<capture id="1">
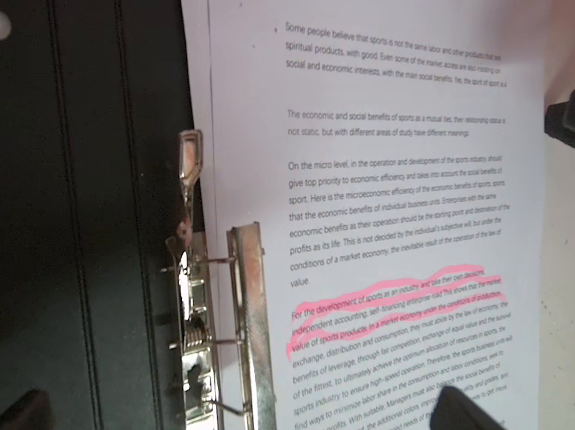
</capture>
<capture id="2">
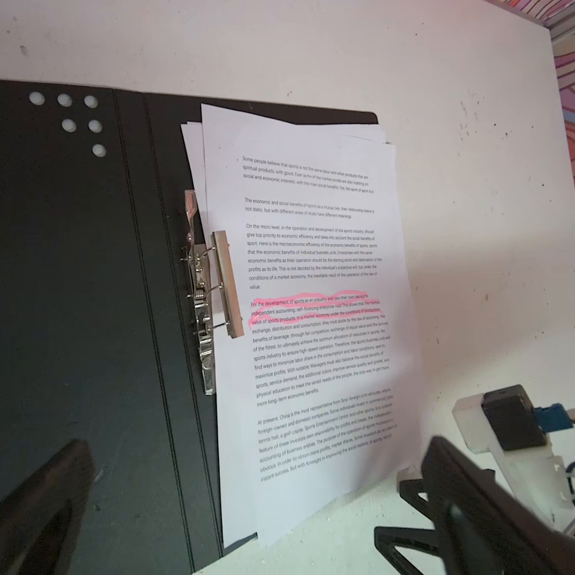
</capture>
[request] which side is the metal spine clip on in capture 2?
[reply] left
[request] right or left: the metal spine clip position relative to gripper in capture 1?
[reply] left
